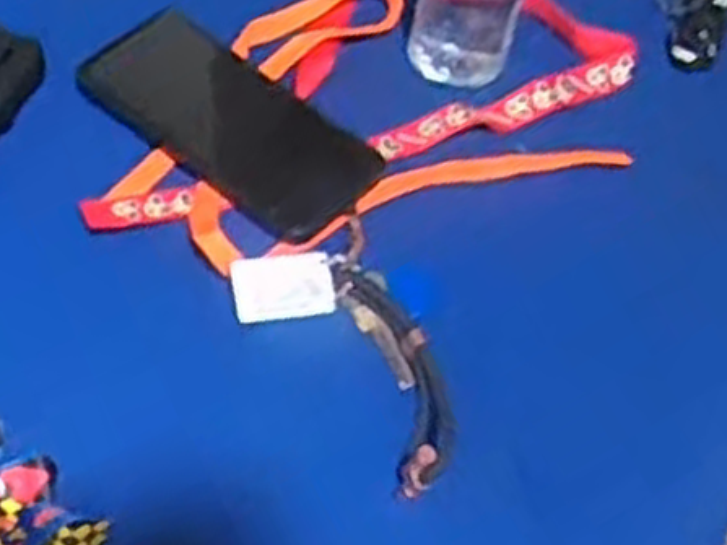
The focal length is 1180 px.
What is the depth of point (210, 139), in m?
0.628
